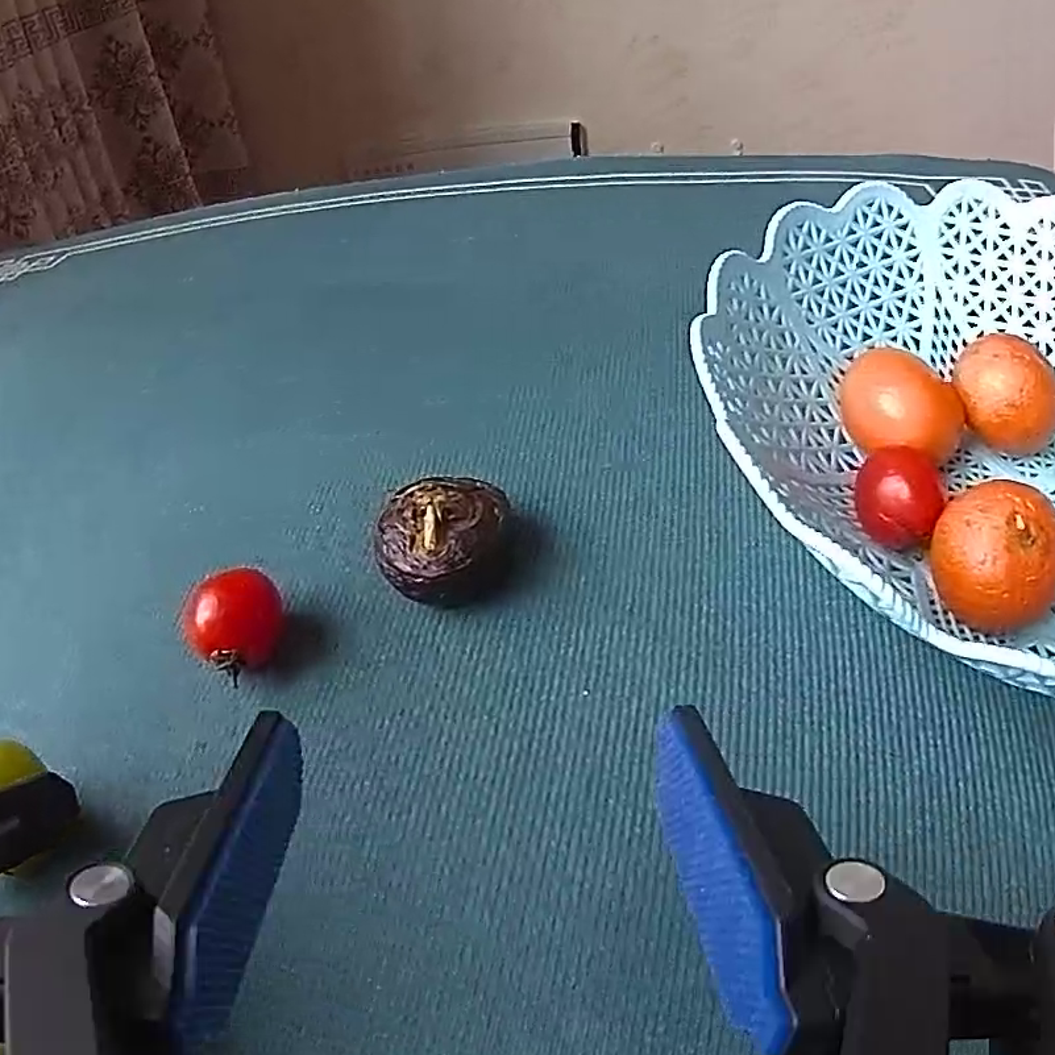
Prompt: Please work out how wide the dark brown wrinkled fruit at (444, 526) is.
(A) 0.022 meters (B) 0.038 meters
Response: (B)

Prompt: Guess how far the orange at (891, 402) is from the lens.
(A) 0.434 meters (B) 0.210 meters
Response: (B)

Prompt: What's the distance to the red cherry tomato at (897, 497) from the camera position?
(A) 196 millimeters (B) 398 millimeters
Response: (A)

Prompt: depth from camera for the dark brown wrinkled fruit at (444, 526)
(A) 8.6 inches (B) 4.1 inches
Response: (A)

